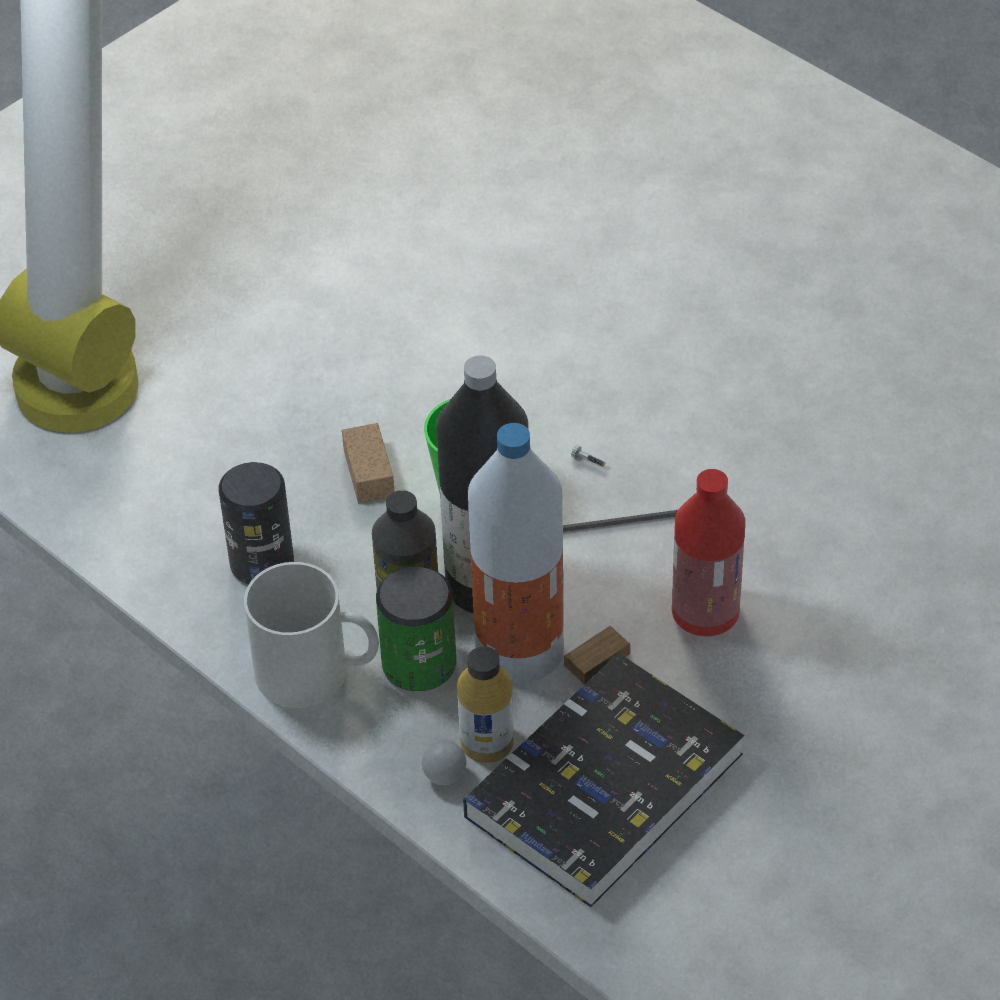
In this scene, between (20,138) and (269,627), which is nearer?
(269,627)

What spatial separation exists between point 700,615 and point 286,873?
44.80 inches

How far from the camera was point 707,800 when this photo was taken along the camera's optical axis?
2.567 metres

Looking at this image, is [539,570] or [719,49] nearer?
[539,570]

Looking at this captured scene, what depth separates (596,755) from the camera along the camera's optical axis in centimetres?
256.7

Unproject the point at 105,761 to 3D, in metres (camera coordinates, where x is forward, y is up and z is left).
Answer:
(3.761, -0.363, 0.547)

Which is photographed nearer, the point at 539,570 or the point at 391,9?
the point at 539,570

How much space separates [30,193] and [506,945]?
1297mm

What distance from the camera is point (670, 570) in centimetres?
275.8

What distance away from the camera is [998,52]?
15.546 ft

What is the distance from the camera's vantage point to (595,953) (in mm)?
2458

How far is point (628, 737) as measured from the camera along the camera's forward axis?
8.466ft

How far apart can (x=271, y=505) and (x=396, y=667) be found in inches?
8.01

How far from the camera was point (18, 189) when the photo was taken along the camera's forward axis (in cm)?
316.8

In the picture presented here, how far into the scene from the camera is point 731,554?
2.615 metres

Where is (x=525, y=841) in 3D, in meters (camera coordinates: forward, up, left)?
(2.504, -0.315, -0.024)

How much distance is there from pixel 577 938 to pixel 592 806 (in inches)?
5.08
